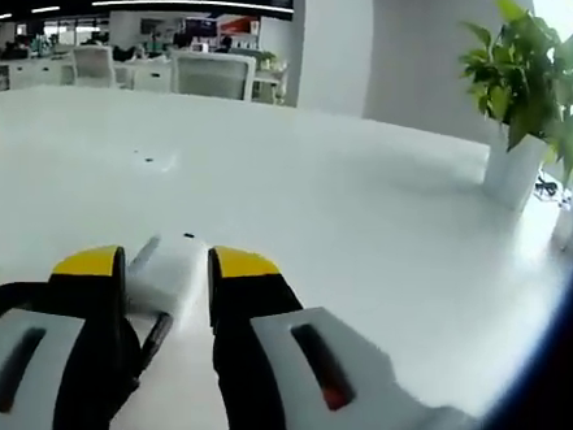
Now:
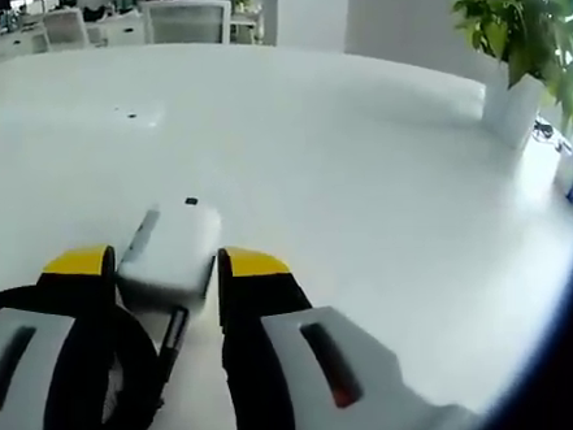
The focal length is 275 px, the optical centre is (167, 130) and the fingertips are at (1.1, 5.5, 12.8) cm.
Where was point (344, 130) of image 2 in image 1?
[344, 192]
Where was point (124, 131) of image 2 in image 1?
[138, 171]
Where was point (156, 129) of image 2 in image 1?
[168, 173]
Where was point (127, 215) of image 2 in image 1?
[131, 238]
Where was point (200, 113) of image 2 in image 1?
[211, 164]
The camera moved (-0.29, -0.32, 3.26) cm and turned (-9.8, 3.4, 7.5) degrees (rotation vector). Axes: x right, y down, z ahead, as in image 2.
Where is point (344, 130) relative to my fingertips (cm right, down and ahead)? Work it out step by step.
Same point in image 1: (344, 192)
Lens distortion: too large to triangulate
Depth by eye ~ 27.4 cm
Right of the camera ~ 20.7 cm
Down from the camera ~ 0.0 cm
From the fingertips = (right, down, depth) - fingertips = (20.7, 0.0, 27.4) - (1.1, 5.5, 12.8) = (19.6, -5.5, 14.6) cm
Would closing now pinch that exact spot? no
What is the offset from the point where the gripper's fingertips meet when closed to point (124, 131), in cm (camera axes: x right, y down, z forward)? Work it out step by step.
Same point in image 1: (138, 171)
Lens distortion: small
With the camera's turn undone = (138, 171) rotated by (9.8, -3.4, -7.5) degrees = (124, 128)
Parallax in y = 128 - 131 = -3 px, too small to triangulate
Depth by eye ~ 29.1 cm
Right of the camera ~ -4.7 cm
Down from the camera ~ 0.2 cm
From the fingertips = (right, down, depth) - fingertips = (-4.7, 0.2, 29.1) - (1.1, 5.5, 12.8) = (-5.8, -5.3, 16.3) cm
Would closing now pinch that exact spot? no
